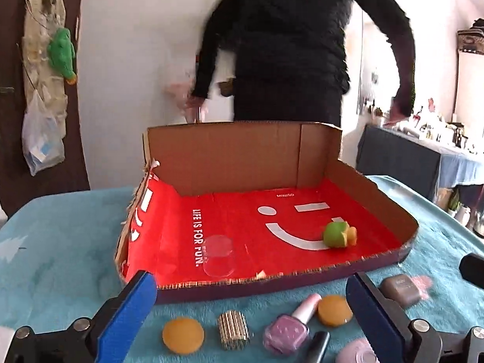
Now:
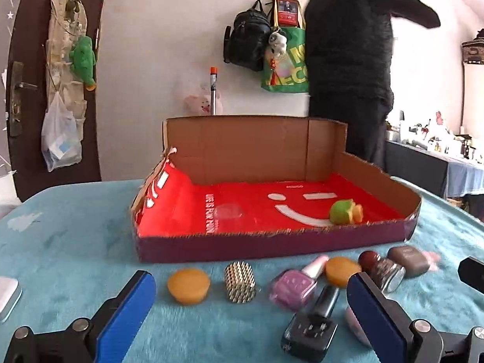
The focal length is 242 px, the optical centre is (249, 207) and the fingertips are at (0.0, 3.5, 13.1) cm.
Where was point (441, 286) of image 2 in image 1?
[431, 318]
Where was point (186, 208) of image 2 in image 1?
[173, 232]
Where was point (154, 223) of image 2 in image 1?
[141, 260]
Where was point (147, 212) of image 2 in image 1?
[133, 247]
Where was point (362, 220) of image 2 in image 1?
[356, 244]
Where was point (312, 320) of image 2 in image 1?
out of view
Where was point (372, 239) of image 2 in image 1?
[365, 268]
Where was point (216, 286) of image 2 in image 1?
[209, 333]
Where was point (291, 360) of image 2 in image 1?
out of view
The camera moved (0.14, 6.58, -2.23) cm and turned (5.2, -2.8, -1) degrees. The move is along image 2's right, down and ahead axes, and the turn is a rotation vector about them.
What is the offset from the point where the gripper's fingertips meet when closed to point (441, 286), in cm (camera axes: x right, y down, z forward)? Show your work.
In image 1: (431, 318)
Lens distortion: too large to triangulate
Estimated depth ≈ 21.1 cm
Right of the camera ≈ 23.3 cm
Down from the camera ≈ 9.7 cm
Offset = (right, down, depth) - fingertips = (23.3, 9.7, 21.1) - (0.0, 3.5, 13.1) = (23.3, 6.2, 8.0) cm
Between the fingers? no
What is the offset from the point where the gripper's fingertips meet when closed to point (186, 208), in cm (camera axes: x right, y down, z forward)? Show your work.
In image 1: (173, 232)
Lens distortion: small
With the camera's turn undone = (173, 232) rotated by (-5.2, 2.8, 1) degrees = (184, 253)
Shift in y = 253 - 208 = 45 px
Pixels from centre = 253 - 207 = 46 px
Depth = (focal length × move down - pixels from centre × move ahead) / shift = (242 × 6.58 - 46 × (-2.23)) / 45 = (1592.36 - (-102.58)) / 45 = 1694.94 / 45 = 37.7 cm
Right of the camera ≈ -10.0 cm
Down from the camera ≈ 0.2 cm
Offset = (right, down, depth) - fingertips = (-10.0, 0.2, 37.7) - (0.0, 3.5, 13.1) = (-10.0, -3.3, 24.6) cm
Between the fingers? no
